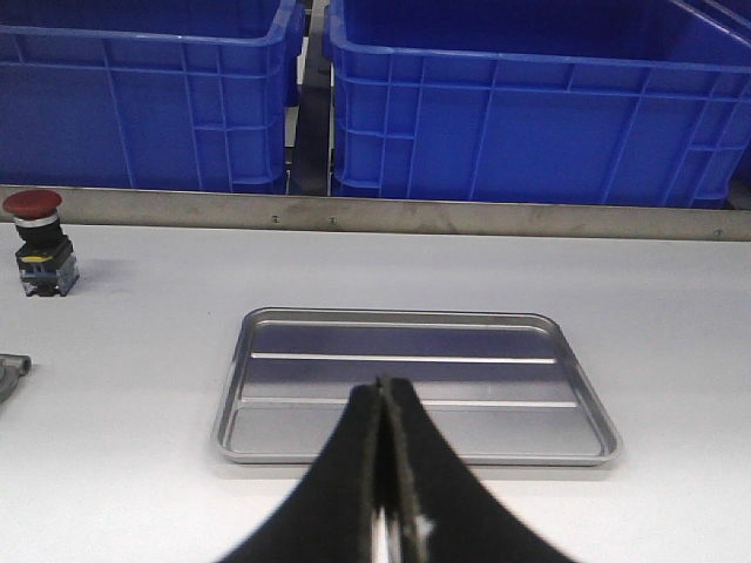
<question>How far should you strafe to line up with the red-capped push button at (x=35, y=241)? Answer in cm. Count right as positive.</question>
<answer>-25.6</answer>
<question>How far does the red-capped push button at (x=35, y=241) lie from the point of view of this shot? Answer in cm.</question>
<answer>43.5</answer>
